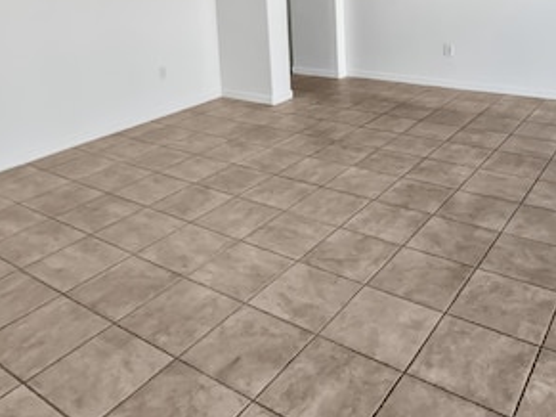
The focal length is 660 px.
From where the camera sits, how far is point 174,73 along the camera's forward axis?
5.82 meters

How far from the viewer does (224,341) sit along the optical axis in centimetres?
247

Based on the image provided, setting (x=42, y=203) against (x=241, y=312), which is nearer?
(x=241, y=312)

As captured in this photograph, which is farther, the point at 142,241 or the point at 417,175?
the point at 417,175

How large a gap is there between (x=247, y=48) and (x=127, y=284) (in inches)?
141

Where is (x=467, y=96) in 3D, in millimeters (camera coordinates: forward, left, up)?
(5957, -1715, 1010)

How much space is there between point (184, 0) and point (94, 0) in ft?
3.23

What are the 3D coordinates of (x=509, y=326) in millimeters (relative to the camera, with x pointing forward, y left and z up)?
(2447, -862, -438)

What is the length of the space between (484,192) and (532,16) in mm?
2620

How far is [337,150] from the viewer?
4638 millimetres

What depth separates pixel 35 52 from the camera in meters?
4.65

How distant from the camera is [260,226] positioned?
3.46 m

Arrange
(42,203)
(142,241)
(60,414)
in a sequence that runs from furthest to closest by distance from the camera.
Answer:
(42,203)
(142,241)
(60,414)

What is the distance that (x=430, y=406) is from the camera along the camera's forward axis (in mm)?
2051

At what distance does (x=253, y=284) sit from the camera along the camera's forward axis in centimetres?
287

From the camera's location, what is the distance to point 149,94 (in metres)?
5.61

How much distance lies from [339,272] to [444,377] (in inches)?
32.9

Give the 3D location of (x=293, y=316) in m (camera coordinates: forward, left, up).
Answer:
(2.60, -0.06, -0.43)

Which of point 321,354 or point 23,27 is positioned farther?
point 23,27

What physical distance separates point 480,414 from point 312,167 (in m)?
2.51

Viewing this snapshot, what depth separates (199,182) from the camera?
4.18m

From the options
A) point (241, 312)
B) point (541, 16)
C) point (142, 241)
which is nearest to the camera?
point (241, 312)

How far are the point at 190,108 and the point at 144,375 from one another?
13.2ft
